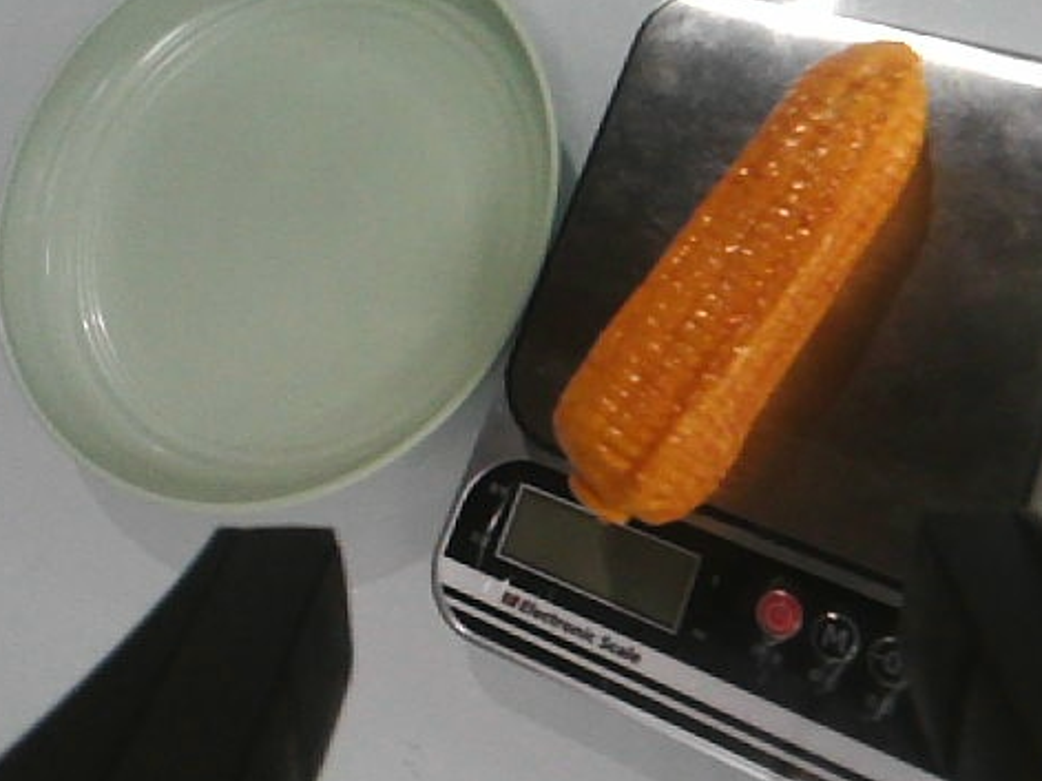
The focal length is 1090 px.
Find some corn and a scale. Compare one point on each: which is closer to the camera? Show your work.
Corn: at (662, 403), depth: about 24.8 cm
Scale: at (735, 625), depth: about 28.4 cm
Compare the depths: 24.8 < 28.4
Answer: corn
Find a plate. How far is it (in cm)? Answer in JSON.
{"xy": [275, 217], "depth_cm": 36.9}
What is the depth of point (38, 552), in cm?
36.6
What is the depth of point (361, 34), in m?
0.376
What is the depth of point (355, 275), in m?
0.356
